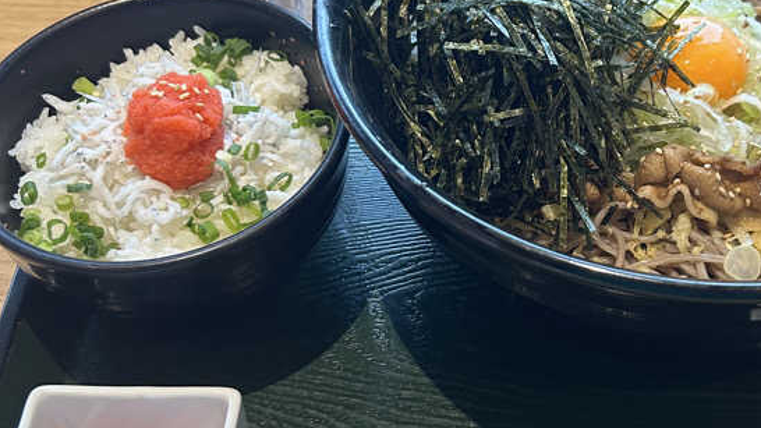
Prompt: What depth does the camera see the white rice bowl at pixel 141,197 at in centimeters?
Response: Somewhere near 39.3cm.

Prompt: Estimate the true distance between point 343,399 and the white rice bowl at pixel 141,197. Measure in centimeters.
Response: approx 8.4cm

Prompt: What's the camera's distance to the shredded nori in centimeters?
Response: It's about 39.0cm away.

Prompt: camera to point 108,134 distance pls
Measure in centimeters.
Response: 40.1cm or so.

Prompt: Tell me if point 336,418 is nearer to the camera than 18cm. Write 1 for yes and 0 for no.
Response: 0

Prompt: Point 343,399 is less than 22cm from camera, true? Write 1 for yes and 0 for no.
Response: 0

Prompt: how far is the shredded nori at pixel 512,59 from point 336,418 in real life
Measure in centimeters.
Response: I get 11.6cm.

